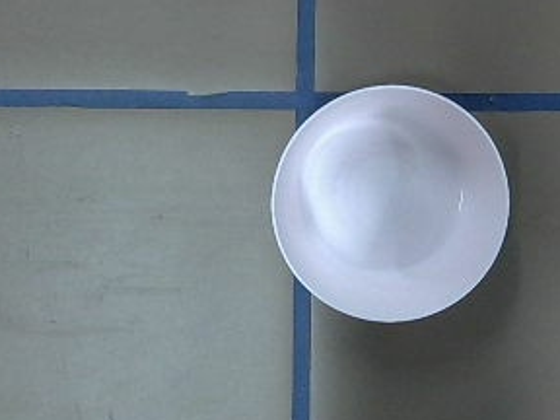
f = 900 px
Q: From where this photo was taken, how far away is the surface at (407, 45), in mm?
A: 481 mm.
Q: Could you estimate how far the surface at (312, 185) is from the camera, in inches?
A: 19.3 in.
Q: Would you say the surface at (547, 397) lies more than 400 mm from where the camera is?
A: Yep.
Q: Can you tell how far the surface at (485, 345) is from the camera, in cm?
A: 50.3 cm.
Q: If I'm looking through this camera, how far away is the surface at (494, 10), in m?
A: 0.477 m.
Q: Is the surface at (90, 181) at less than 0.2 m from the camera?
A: Nope.
